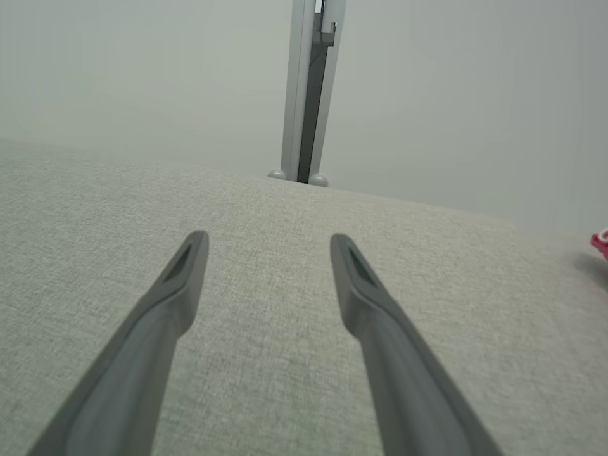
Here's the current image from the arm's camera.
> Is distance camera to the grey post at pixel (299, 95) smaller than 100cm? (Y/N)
Y.
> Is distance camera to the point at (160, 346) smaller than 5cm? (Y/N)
N.
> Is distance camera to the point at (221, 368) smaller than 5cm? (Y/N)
N.
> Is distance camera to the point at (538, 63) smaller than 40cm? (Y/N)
N.
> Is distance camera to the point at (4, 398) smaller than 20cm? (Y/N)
Y.
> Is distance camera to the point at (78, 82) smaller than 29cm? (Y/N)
N.
